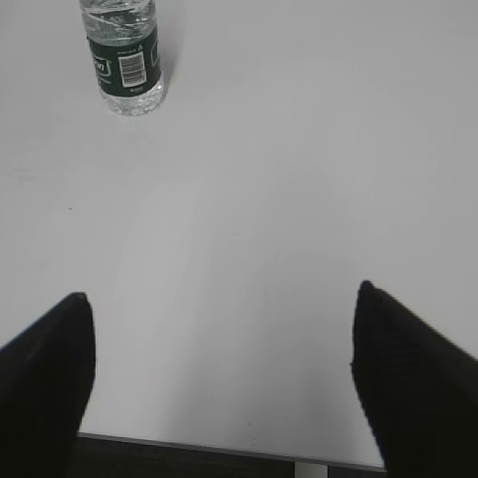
Q1. Is the bottle still farther away than 40cm along the line the tool tip is pointing?
A1. no

Q2. For alignment with the bottle, how should the TCP move across and up or down in its own frame?
A2. About 8cm to the left and 3cm up.

